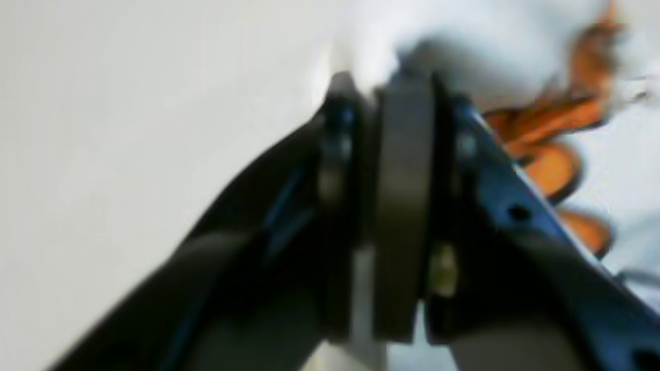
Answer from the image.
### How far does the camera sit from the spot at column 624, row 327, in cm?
It's about 6.3 cm away.

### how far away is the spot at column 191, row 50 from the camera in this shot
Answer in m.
The depth is 0.287 m.

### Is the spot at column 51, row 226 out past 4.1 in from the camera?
Yes.

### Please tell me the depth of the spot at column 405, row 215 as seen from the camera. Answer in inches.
The camera is 3.7 in from the spot at column 405, row 215.

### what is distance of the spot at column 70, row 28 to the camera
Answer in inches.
Estimated at 11.2 in.

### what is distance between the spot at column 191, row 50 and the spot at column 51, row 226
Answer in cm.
My estimate is 9.7 cm.

